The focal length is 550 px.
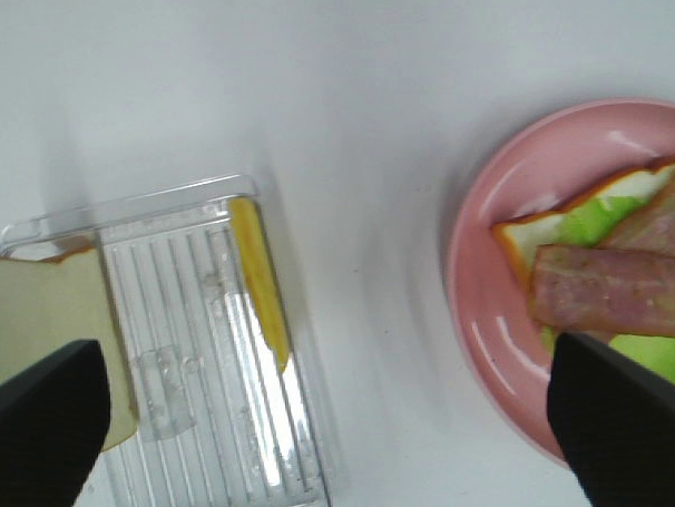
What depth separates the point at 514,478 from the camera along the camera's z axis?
0.330 meters

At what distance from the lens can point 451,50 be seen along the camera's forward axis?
32.7 cm

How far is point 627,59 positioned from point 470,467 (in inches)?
10.17

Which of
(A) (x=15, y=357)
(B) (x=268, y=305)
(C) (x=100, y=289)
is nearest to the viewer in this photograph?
(A) (x=15, y=357)

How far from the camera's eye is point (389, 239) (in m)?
0.327

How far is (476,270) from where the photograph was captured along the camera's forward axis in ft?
1.046

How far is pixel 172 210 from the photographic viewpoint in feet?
0.909

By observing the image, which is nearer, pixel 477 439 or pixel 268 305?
pixel 268 305

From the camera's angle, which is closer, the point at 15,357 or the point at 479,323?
the point at 15,357

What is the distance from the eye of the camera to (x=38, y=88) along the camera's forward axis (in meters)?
0.321

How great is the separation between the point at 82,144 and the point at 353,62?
0.167m

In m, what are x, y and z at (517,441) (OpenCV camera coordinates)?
(0.105, 0.109, 0.330)

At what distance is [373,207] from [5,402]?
10.00 inches

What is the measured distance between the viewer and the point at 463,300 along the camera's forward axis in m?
0.308

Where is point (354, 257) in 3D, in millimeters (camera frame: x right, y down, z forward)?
(10, 3, 326)

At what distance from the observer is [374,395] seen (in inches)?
12.90

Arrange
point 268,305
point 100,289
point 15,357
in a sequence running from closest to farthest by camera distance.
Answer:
point 15,357
point 268,305
point 100,289

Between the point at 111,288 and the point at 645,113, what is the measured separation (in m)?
0.317

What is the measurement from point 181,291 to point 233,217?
82mm

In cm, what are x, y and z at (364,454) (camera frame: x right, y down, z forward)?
(1.6, 11.7, 32.8)

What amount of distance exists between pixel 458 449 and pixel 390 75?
224 millimetres

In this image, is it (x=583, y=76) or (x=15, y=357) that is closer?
(x=15, y=357)

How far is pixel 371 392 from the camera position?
1.075 feet
